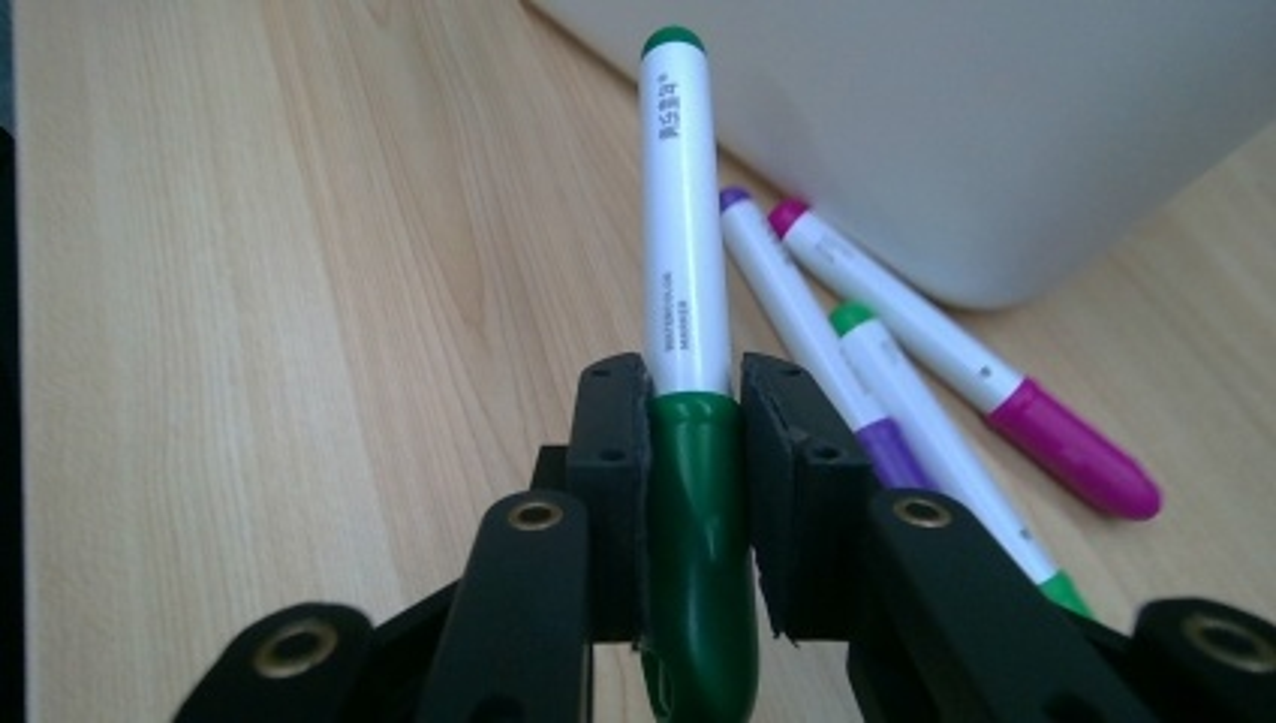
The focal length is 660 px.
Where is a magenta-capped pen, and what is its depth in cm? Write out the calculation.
Pixel: (1096, 471)
Endpoints: (772, 211), (1151, 514)
Apparent size = √((1151 − 772)² + (514 − 211)²) = 485 px
Physical size ≈ 13.5 cm
Depth = focal length × physical size ÷ apparent size = 660 × 13.5 ÷ 485 = 18.4 cm
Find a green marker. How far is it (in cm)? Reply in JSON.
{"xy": [702, 631], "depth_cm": 8.5}
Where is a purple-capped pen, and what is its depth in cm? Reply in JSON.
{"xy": [762, 263], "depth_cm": 19.7}
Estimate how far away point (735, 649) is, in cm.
8.5
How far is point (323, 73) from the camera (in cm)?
23.9
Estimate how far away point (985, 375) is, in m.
0.185
